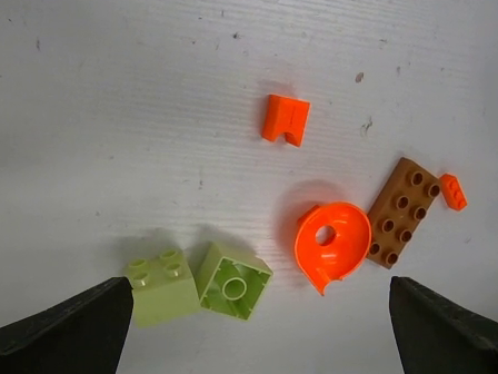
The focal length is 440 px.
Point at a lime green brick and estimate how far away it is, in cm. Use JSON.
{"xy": [232, 277], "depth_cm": 22.5}
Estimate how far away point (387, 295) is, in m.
0.30
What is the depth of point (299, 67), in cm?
22.0
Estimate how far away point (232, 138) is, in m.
0.22
